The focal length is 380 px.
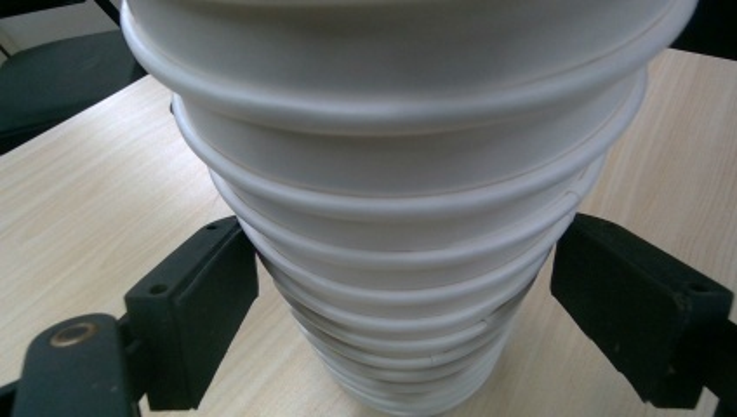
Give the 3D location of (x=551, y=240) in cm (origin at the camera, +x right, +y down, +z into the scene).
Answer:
(3.4, 0.6, 6.9)

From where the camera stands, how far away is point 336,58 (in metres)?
0.037

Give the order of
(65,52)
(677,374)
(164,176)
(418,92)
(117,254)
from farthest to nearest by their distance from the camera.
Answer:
(65,52) → (164,176) → (117,254) → (677,374) → (418,92)

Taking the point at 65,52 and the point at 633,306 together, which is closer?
the point at 633,306

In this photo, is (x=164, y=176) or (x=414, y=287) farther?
(x=164, y=176)

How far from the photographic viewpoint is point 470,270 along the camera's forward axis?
64 millimetres

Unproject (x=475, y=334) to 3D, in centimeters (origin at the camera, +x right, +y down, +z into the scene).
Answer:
(2.4, 2.8, 8.3)

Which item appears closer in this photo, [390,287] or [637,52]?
[637,52]

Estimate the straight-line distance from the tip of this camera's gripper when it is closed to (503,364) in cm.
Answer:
9.6

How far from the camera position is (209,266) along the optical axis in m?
0.075

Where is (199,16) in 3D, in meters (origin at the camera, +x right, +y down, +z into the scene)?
(-0.018, -0.020, 0.039)

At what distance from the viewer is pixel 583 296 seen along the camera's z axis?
3.32 inches

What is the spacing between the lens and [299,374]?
0.572 feet

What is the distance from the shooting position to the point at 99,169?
0.285 meters

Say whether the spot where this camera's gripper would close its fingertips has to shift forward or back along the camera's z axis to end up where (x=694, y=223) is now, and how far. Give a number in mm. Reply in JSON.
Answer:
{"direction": "forward", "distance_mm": 87}

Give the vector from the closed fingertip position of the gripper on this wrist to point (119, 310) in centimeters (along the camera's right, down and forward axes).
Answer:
(-14.7, 4.8, 9.2)

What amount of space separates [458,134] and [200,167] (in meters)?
0.266

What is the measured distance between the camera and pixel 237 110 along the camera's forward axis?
4.3 cm

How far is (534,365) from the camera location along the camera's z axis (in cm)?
16.5

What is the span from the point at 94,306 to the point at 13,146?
871 mm

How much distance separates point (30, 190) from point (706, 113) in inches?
19.00

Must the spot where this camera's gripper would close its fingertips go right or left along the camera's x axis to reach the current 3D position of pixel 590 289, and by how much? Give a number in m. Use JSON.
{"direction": "right", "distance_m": 0.039}

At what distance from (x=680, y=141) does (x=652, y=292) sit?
0.236 m

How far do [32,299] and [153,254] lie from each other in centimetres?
7.0

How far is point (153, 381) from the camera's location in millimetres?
68

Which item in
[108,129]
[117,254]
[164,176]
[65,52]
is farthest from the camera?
[65,52]

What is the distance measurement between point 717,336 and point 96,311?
25.6 centimetres
